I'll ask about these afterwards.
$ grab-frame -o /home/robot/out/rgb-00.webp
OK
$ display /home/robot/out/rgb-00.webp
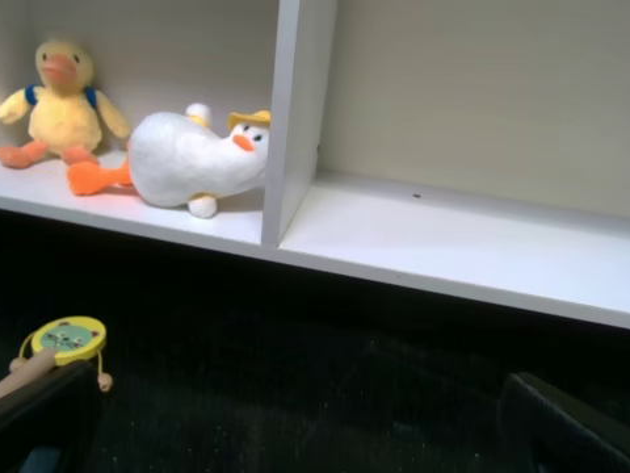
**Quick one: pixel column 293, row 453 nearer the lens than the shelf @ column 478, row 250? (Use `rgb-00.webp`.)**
yep

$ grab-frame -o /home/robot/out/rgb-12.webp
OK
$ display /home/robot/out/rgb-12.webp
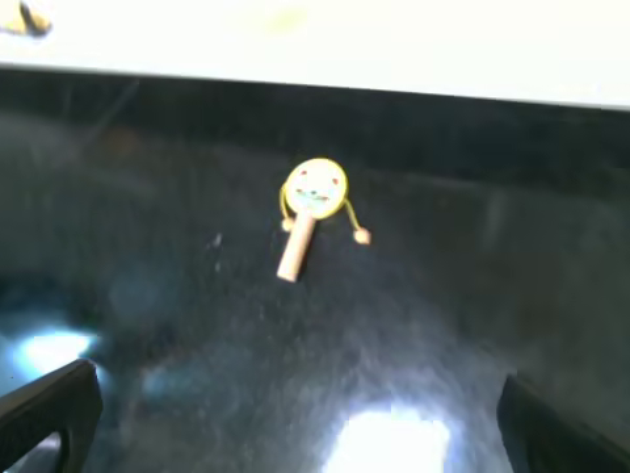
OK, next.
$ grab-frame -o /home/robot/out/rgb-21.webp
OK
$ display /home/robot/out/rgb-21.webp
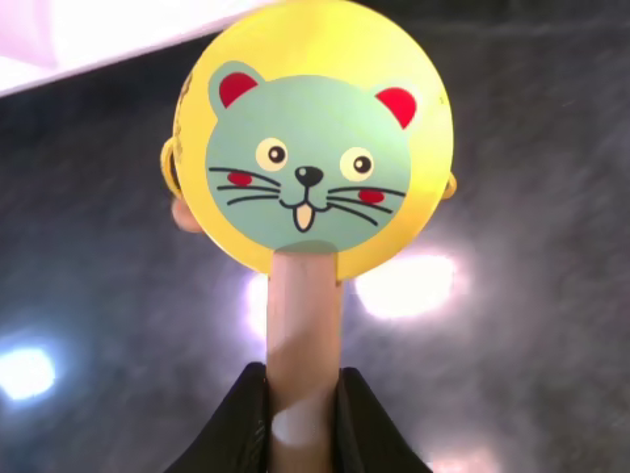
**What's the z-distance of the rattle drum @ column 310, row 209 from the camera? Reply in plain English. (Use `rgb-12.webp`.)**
The rattle drum @ column 310, row 209 has a depth from the camera of 34 cm.

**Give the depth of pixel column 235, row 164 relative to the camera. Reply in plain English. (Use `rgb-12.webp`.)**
The image puts pixel column 235, row 164 at a depth of 38 cm.

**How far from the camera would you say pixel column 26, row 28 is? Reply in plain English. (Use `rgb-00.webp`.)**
Pixel column 26, row 28 sits 44 cm from the camera.

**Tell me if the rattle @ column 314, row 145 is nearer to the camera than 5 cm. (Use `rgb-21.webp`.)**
nope

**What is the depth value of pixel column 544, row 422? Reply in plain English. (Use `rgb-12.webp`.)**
From where the picture was taken, pixel column 544, row 422 is about 8 cm away.

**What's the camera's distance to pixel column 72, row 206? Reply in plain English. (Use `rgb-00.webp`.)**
Measured from the camera, pixel column 72, row 206 is 34 cm away.

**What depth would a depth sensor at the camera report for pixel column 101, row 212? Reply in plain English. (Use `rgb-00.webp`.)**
Pixel column 101, row 212 sits 34 cm from the camera.

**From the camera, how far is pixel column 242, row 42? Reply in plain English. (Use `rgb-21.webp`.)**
Looking through the camera, pixel column 242, row 42 is about 7 cm away.

